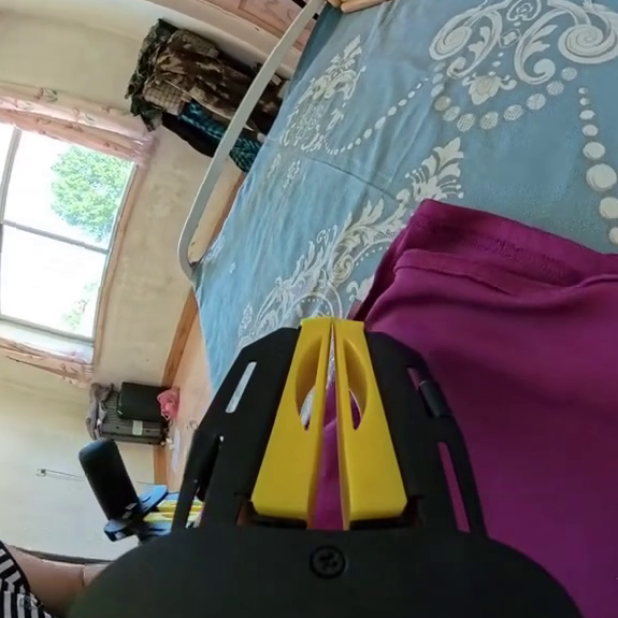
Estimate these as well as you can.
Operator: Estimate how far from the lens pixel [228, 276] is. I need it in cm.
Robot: The camera sees pixel [228, 276] at a depth of 70.8 cm.
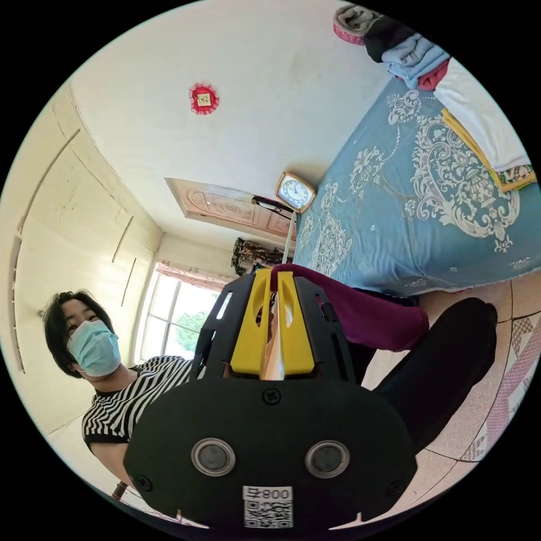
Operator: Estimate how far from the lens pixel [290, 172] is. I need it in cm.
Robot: The camera sees pixel [290, 172] at a depth of 138.5 cm.
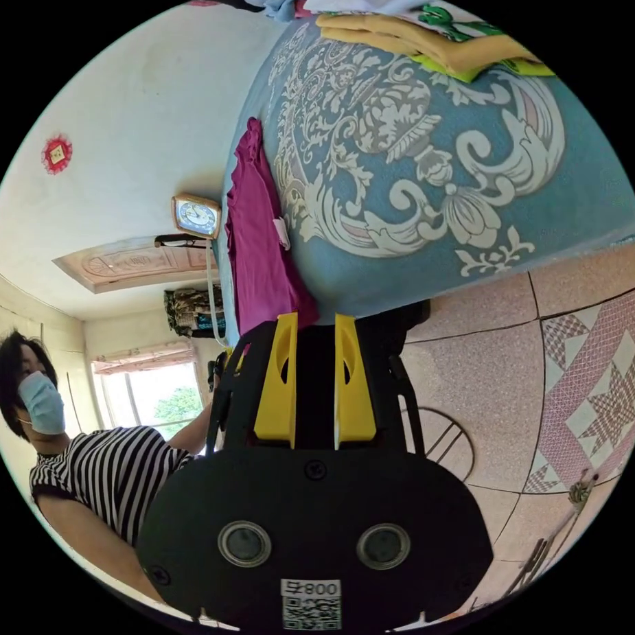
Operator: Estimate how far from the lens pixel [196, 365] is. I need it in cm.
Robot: The camera sees pixel [196, 365] at a depth of 316.8 cm.
